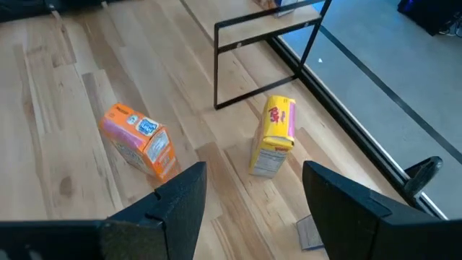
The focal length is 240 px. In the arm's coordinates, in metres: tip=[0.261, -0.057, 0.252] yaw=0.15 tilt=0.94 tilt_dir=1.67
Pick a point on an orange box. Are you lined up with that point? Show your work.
Orange box: pixel (138, 141)
Going straight down, the gripper lands at: (229, 245)
Gap right in the image ≈ -0.113 m
Gap up in the image ≈ 0.092 m
Image right, in the arm's axes = (cos(yaw), sin(yaw)) = (cos(0.15), sin(0.15)) = (0.989, 0.149)
Image up, in the arm's axes = (-sin(yaw), cos(yaw)) = (-0.149, 0.989)
Move = gap right · image right + gap up · image up = -0.113 · (0.989, 0.149) + 0.092 · (-0.149, 0.989) = (-0.125, 0.074) m
New position = tip + move = (0.261, -0.057) + (-0.125, 0.074) = (0.136, 0.017) m
Length of the move = √((-0.125)² + 0.074²) = 0.145 m
Lined up (within 0.02 m)? 0.145 ≥ 0.02, so no
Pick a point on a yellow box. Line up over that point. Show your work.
Yellow box: pixel (274, 137)
Going straight down, the gripper lands at: (229, 245)
Gap right in the image ≈ 0.047 m
Gap up in the image ≈ 0.105 m
Image right, in the arm's axes = (cos(yaw), sin(yaw)) = (cos(0.15), sin(0.15)) = (0.989, 0.149)
Image up, in the arm's axes = (-sin(yaw), cos(yaw)) = (-0.149, 0.989)
Move = gap right · image right + gap up · image up = 0.047 · (0.989, 0.149) + 0.105 · (-0.149, 0.989) = (0.031, 0.111) m
New position = tip + move = (0.261, -0.057) + (0.031, 0.111) = (0.292, 0.054) m
Length of the move = √(0.031² + 0.111²) = 0.115 m
Lined up before the move (within 0.02 m)? 0.115 ≥ 0.02, so no
